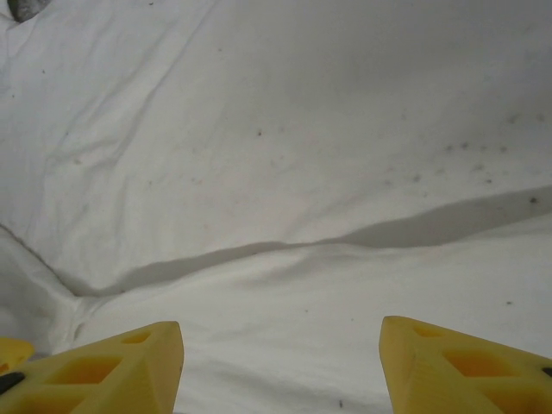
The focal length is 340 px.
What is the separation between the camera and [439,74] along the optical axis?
150mm

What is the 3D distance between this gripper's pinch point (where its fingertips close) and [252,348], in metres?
0.153

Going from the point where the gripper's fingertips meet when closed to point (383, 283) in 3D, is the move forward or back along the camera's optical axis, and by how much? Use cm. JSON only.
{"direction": "forward", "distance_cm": 8.6}

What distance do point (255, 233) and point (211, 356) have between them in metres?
0.110

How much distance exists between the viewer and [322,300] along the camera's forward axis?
199mm

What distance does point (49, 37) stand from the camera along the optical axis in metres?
0.276

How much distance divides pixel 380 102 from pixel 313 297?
11.5cm

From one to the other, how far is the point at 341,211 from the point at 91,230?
0.229 m

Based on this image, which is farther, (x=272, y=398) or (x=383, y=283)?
(x=272, y=398)

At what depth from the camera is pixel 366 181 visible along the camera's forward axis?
0.174 metres

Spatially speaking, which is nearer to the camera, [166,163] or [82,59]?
[166,163]

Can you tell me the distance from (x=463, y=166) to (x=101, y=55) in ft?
0.843

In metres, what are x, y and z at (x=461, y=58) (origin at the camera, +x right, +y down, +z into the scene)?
(0.080, -0.065, 0.145)

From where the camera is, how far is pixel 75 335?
1.125 ft

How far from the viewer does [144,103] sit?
0.238 meters

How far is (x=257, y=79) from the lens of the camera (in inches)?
7.60

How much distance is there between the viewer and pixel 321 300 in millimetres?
199

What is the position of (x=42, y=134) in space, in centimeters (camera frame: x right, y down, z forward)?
(-21.5, -6.7, 30.6)

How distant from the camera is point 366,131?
0.556ft

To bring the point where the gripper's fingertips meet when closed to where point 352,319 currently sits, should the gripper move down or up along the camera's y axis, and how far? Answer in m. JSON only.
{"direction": "down", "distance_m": 0.029}

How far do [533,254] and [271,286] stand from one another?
138 millimetres

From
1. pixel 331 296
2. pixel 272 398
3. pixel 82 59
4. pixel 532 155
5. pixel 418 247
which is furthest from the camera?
pixel 82 59

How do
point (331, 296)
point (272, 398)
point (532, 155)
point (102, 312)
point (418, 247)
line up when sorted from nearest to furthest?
point (532, 155) → point (418, 247) → point (331, 296) → point (272, 398) → point (102, 312)

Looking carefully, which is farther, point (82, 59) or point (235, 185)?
point (82, 59)

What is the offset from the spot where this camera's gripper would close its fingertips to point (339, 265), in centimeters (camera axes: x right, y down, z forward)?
(3.4, -0.3, 9.7)

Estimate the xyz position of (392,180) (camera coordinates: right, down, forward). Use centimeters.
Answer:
(5.7, -1.3, 16.8)
